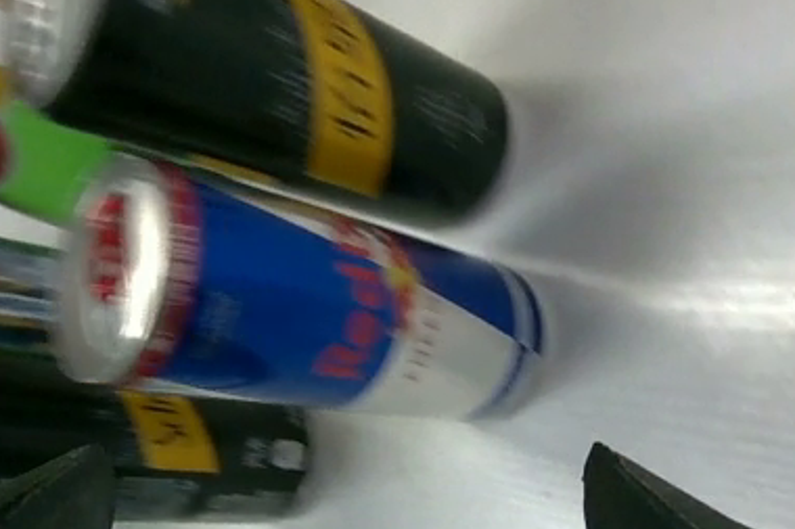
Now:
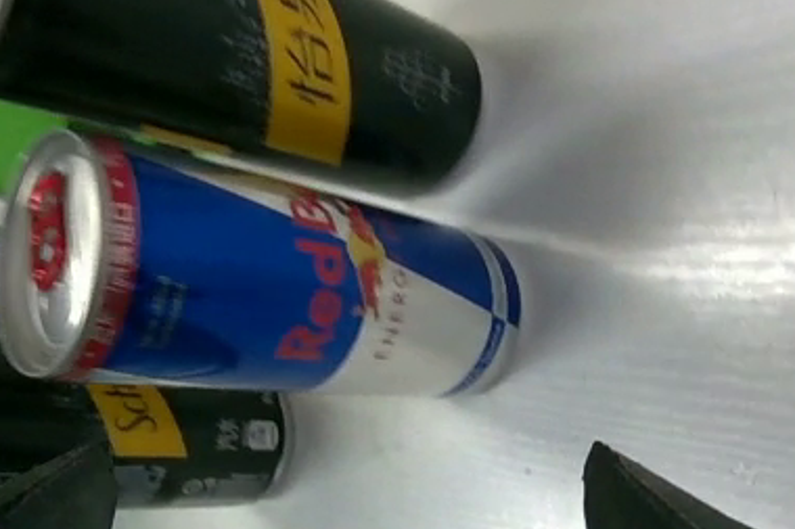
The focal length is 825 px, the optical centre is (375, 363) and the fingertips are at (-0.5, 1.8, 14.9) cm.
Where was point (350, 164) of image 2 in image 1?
[385, 195]
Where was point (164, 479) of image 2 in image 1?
[195, 494]
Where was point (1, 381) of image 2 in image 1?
[45, 392]
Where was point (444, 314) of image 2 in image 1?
[471, 339]
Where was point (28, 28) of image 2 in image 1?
[102, 62]
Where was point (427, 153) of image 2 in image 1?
[456, 188]
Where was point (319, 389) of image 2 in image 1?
[347, 407]
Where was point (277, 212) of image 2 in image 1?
[320, 237]
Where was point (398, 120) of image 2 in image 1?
[428, 156]
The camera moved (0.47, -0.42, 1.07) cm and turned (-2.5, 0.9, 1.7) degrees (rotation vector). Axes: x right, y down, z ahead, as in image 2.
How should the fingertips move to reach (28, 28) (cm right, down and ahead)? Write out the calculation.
In image 1: (102, 62)
Lens distortion: small
Without the rotation = (102, 62) rotated by (2.5, -0.9, -1.7) degrees = (73, 27)
Disparity in x = 73 - 28 = 45 px
Pixels from centre = 73 - 375 = -302 px
Depth = (focal length · move right - pixels from centre · move ahead) / disparity = (825 · 0.47 - (-302) · 1.07) / 45 = (387.75 - (-323.14)) / 45 = 710.89 / 45 = 15.8 cm
Right of the camera = (x - centre x) · depth / focal length = (28 - 375) · 15.8 / 825 = -6.6 cm
Down from the camera = (y - centre y) · depth / focal length = (28 - 363) · 15.8 / 825 = -6.4 cm
From the fingertips = (right, down, depth) - fingertips = (-6.6, -6.4, 15.8) - (-0.5, 1.8, 14.9) = (-6.1, -8.2, 0.9) cm
Would the fingertips close on that exact spot? no
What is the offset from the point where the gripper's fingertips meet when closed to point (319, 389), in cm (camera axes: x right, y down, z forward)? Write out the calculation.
In image 1: (347, 407)
Lens distortion: small
Without the rotation = (347, 407) rotated by (2.5, -0.9, -1.7) degrees = (335, 372)
Disparity in y = 372 - 389 = -17 px
Pixels from centre = 372 - 363 = 9 px
Depth = (focal length · move down - pixels from centre · move ahead) / disparity = (825 · (-0.42) - 9 · 1.07) / (-17) = (-346.5 - 9.63) / (-17) = -356.13 / (-17) = 20.9 cm
Right of the camera = (x - centre x) · depth / focal length = (319 - 375) · 20.9 / 825 = -1.4 cm
Down from the camera = (y - centre y) · depth / focal length = (389 - 363) · 20.9 / 825 = 0.7 cm
From the fingertips = (right, down, depth) - fingertips = (-1.4, 0.7, 20.9) - (-0.5, 1.8, 14.9) = (-0.9, -1.1, 6.0) cm
Would the fingertips close on that exact spot? no
